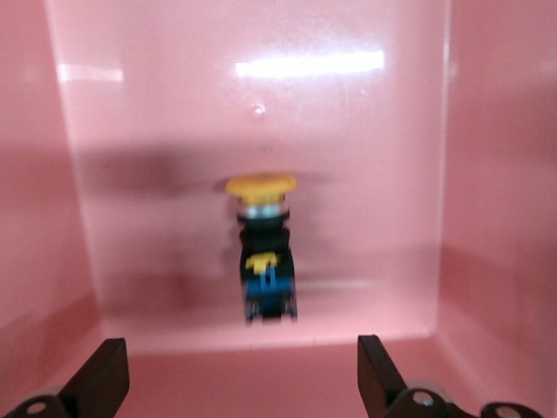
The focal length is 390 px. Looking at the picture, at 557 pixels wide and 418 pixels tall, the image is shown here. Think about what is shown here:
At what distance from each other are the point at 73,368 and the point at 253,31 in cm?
21.9

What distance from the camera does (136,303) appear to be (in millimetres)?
249

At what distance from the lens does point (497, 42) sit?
17.2 cm

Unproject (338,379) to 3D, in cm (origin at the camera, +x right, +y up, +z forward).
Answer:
(3.5, -10.1, 23.4)

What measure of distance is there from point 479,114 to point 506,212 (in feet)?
0.16

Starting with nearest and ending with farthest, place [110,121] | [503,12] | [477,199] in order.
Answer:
[503,12]
[477,199]
[110,121]

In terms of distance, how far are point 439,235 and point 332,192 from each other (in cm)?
7.2

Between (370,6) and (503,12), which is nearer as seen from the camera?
(503,12)

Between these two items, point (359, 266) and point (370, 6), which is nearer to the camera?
point (370, 6)

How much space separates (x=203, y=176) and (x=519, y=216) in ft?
0.53

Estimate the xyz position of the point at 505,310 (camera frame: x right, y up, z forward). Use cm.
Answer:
(10.7, -4.8, 18.6)

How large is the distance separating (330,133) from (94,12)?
5.65 inches

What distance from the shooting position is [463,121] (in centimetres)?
20.3

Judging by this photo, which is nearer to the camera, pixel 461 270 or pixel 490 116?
pixel 490 116

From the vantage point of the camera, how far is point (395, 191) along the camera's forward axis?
236mm

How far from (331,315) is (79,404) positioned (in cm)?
17.1

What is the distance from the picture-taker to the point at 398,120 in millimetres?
225

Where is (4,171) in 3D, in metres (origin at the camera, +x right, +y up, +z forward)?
(-0.130, 0.018, 0.181)

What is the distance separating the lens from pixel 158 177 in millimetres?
228

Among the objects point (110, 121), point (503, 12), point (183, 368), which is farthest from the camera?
point (183, 368)

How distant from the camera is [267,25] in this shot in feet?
0.69

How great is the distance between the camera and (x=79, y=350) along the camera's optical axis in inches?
9.23

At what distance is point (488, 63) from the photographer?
18.0 cm
